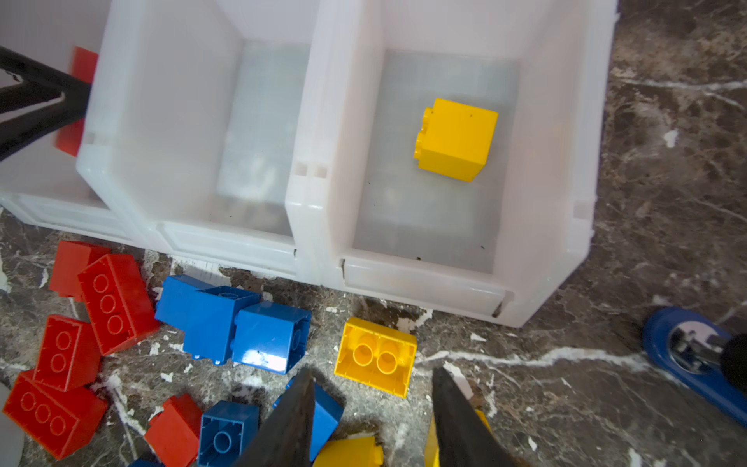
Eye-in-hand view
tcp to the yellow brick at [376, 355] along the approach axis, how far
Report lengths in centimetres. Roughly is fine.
approximately 6 centimetres

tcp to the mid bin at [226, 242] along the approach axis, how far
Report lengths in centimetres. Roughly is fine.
approximately 8 centimetres

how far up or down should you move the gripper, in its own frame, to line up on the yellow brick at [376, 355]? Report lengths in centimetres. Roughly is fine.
down by 5 centimetres

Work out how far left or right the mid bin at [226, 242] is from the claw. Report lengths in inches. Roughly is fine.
left by 4 inches

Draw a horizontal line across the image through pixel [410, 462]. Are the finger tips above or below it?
above

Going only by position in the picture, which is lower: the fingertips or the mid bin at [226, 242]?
the fingertips

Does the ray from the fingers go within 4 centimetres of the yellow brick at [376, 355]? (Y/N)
N

